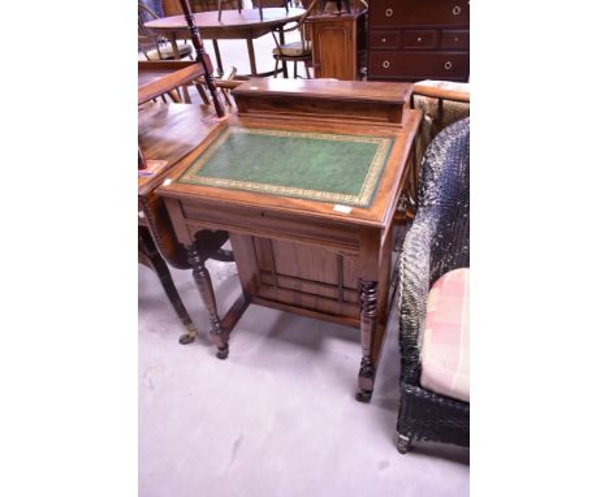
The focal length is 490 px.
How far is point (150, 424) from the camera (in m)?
1.686
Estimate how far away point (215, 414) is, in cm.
169.2
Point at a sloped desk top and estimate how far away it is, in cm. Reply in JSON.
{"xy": [294, 173], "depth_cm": 131.8}
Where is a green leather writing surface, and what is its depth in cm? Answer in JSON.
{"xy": [293, 163], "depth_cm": 135.4}
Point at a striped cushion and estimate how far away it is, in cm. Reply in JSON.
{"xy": [448, 337], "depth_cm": 132.2}
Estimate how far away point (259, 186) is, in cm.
129.3
